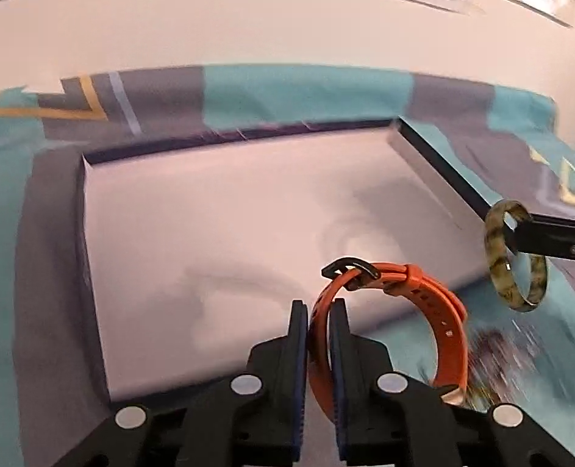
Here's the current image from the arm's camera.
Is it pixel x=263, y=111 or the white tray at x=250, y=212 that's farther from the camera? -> It would be pixel x=263, y=111.
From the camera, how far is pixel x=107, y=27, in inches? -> Somewhere near 11.0 in.
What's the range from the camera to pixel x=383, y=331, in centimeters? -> I'd estimate 22.3 cm.
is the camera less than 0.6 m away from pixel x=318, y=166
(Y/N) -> Y
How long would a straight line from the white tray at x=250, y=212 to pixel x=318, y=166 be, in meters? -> Estimated: 0.085 m.
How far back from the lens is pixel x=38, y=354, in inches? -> Somewhere near 6.8 in.
